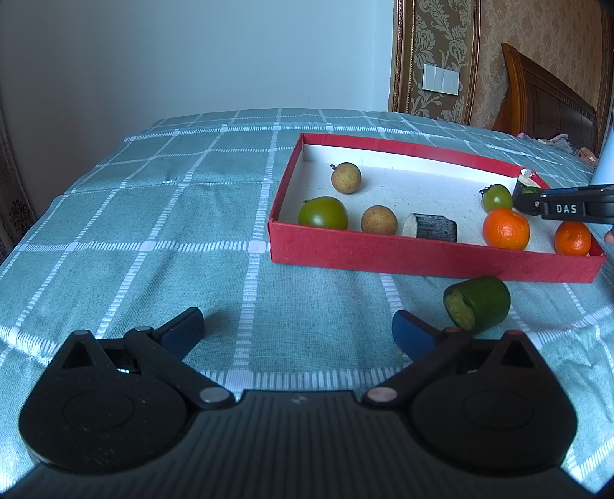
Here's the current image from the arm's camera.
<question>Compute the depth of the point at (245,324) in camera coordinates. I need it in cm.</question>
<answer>15.5</answer>
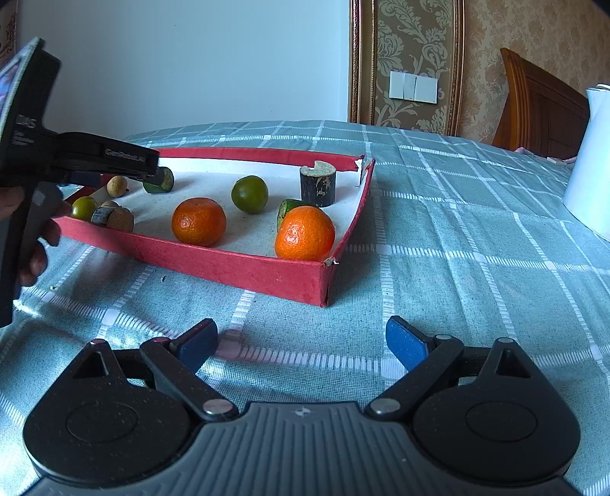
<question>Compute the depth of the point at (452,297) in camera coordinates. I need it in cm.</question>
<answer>17.7</answer>
